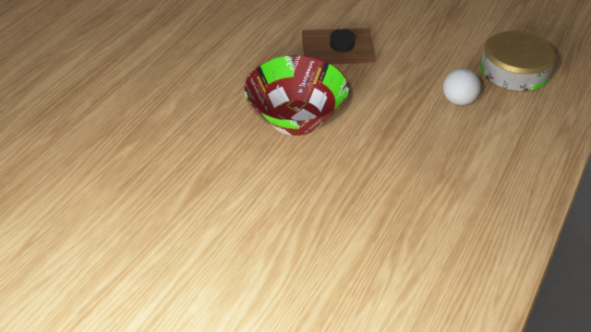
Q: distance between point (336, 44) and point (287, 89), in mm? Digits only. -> 102
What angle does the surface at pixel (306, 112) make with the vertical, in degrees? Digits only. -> 90
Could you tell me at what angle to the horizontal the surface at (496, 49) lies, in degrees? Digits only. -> 0
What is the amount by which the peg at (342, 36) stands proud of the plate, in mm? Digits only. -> 13
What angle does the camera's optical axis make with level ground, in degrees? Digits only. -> 46
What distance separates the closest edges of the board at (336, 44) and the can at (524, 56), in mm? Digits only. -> 131
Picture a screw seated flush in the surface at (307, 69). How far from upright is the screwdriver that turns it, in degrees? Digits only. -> 60
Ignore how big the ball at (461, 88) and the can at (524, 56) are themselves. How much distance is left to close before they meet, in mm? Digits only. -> 31
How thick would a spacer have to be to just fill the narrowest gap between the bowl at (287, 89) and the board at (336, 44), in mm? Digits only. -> 56
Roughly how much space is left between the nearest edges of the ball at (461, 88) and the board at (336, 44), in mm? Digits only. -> 100
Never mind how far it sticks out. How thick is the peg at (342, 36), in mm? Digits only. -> 32
